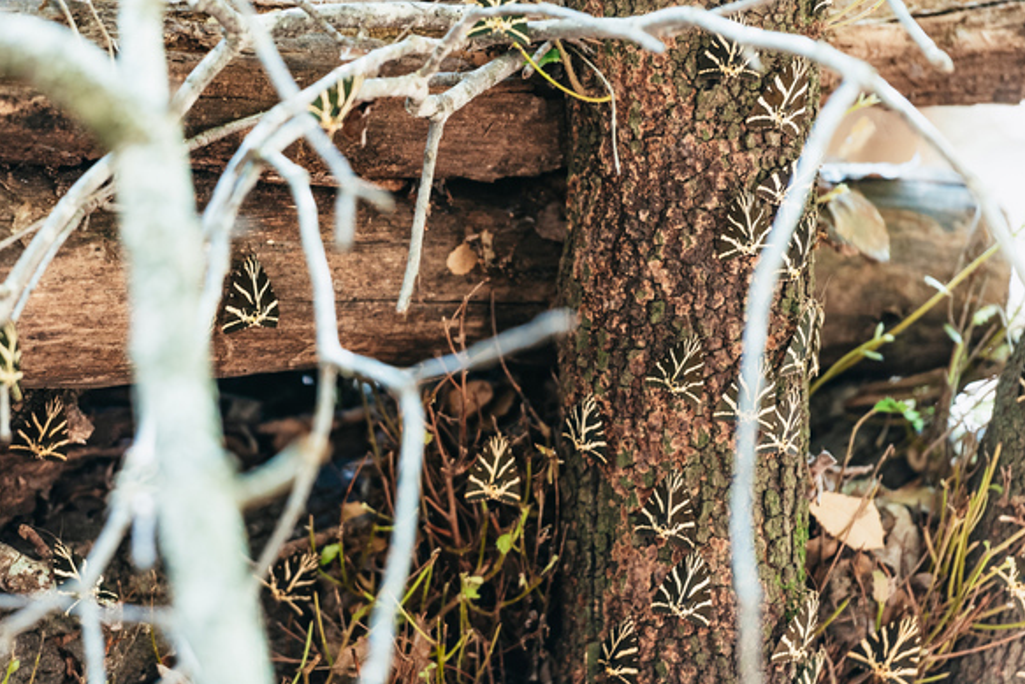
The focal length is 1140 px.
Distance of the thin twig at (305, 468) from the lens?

0.377 m

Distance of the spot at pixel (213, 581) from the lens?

0.325 m

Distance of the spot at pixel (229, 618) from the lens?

0.325 m

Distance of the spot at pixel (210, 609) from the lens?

0.323 m

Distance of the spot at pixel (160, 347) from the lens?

0.332 m

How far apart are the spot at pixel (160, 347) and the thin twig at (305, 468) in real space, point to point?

0.069 m

